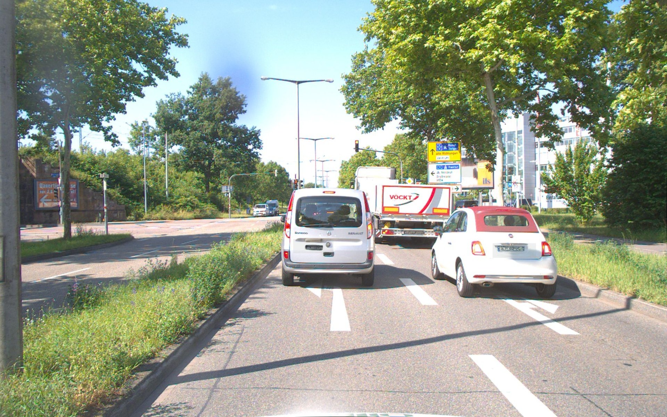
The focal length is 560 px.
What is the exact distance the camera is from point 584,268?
1094 cm

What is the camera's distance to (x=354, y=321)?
736 cm

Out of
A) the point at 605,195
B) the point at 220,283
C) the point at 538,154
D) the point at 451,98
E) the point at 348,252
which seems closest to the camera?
the point at 220,283

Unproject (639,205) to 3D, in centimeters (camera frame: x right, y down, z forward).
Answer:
(1282, 1, 2394)

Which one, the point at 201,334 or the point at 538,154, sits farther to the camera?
the point at 538,154

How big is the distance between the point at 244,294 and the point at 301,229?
150cm

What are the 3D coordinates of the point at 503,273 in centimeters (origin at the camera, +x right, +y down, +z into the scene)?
(261, 103, 888)

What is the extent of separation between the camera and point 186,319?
234 inches

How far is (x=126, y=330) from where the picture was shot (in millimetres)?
5596

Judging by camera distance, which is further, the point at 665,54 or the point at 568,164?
the point at 568,164

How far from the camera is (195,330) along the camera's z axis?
5.98 meters

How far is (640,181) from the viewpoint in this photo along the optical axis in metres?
22.8

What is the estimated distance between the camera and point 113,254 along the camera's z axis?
64.2 feet

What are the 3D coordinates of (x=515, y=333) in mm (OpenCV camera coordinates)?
(2139, 1484, 6793)

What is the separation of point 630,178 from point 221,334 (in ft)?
71.6

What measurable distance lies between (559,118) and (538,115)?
857 millimetres

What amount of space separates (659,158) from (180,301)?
22.2 meters

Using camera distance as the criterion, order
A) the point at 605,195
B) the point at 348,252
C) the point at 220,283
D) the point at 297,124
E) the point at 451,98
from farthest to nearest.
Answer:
the point at 297,124 > the point at 451,98 > the point at 605,195 > the point at 348,252 > the point at 220,283

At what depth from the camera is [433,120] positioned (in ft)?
123

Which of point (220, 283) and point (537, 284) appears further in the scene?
point (537, 284)

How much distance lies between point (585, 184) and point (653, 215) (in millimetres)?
8328

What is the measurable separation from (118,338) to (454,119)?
1270 inches

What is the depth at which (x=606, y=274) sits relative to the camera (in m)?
10.0
